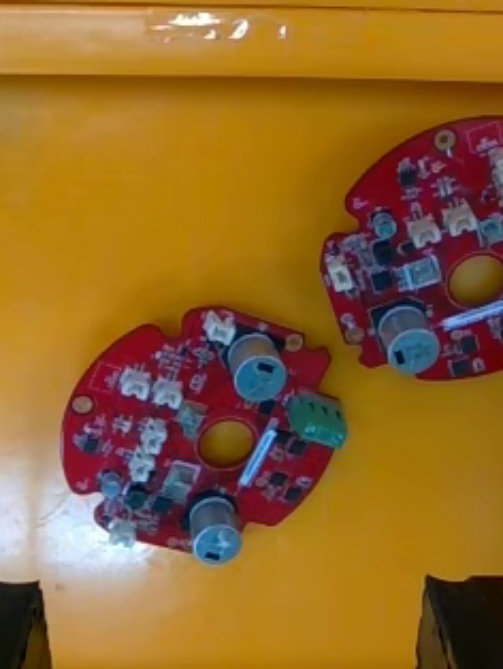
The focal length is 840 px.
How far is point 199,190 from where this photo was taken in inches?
10.08

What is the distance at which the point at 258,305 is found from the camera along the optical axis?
27.4 centimetres

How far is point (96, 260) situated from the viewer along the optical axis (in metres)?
0.265

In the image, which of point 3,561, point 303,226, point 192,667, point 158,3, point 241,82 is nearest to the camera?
point 158,3

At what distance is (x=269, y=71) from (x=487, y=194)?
94 mm

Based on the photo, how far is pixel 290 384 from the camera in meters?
0.276

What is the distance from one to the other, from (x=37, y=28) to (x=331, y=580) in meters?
0.229

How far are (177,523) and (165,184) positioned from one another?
0.118m

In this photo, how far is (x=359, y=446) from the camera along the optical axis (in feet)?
0.979

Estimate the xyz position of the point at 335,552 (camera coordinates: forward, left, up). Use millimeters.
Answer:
(318, -30, -78)

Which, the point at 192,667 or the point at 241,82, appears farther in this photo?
the point at 192,667

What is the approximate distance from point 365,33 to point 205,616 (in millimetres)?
231

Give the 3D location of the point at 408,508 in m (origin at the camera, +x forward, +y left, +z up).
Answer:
(0.311, -0.056, -0.061)

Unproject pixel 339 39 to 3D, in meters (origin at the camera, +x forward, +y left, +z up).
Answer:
(0.177, -0.019, 0.065)

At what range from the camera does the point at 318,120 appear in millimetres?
248

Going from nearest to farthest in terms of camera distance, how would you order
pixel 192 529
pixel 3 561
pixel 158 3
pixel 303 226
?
pixel 158 3, pixel 303 226, pixel 192 529, pixel 3 561

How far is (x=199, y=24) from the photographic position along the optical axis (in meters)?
0.175

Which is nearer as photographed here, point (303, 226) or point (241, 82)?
point (241, 82)

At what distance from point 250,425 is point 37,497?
8.2 cm

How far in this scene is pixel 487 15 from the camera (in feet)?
0.578

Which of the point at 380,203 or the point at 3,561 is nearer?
the point at 380,203

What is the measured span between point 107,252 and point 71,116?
0.045 metres

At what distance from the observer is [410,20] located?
17.6 centimetres
